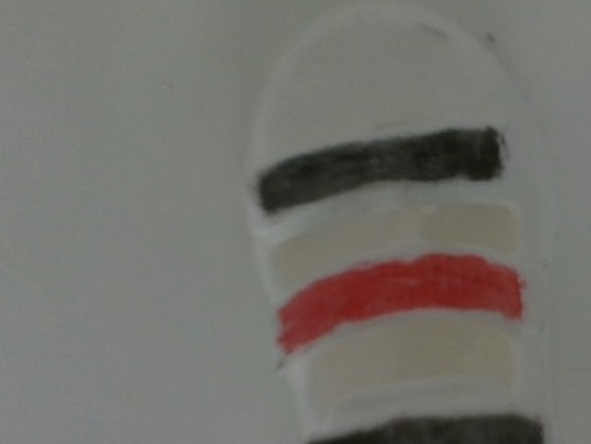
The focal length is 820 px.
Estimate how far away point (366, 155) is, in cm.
15.8
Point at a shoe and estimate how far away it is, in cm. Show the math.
Location: (402, 328)
Endpoints: (277, 333), (542, 313)
Size in pixels = √((542 − 277)² + (333 − 313)²) = 266 px
Real size ≈ 5.3 cm
Depth = focal length × real size ÷ size in pixels = 820 × 5.3 ÷ 266 = 16.3 cm
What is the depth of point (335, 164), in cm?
15.9
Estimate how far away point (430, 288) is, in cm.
15.7
